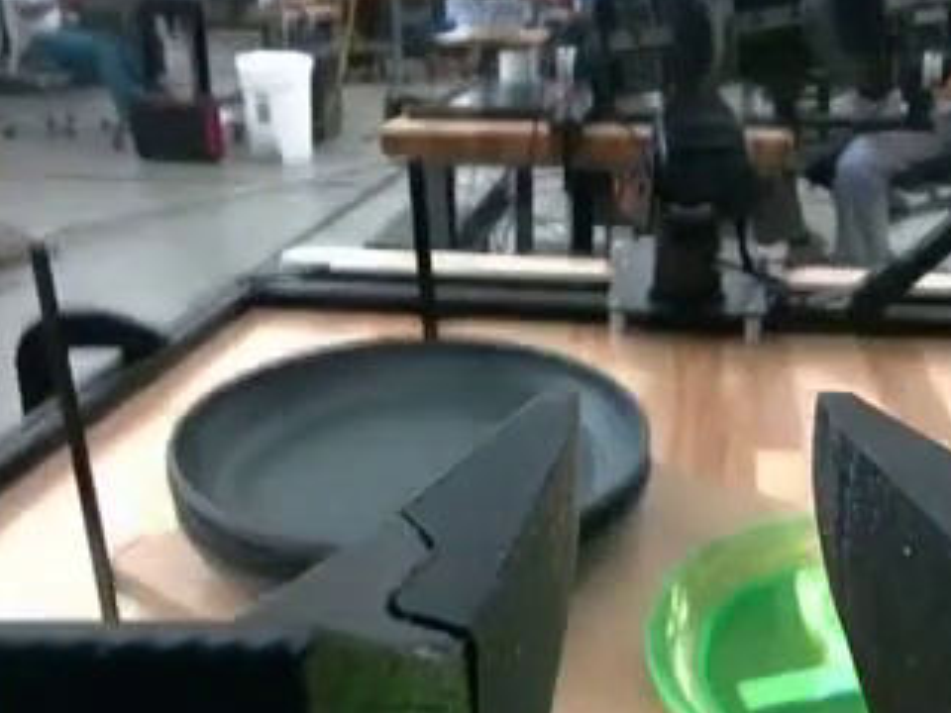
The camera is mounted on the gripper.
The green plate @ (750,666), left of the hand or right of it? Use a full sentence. From the hand's current position, the green plate @ (750,666) is to the right.
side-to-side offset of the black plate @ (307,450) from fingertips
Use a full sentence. The off-center distance of the black plate @ (307,450) from the gripper centerline is 16 centimeters to the left.
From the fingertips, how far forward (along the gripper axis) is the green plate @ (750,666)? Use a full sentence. Only counting the approach direction, the green plate @ (750,666) is forward of the fingertip plane by 17 centimeters.
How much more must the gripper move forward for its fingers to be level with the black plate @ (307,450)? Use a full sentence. Moving straight along its axis, the tool tip reaches the level of the black plate @ (307,450) after 31 centimeters.
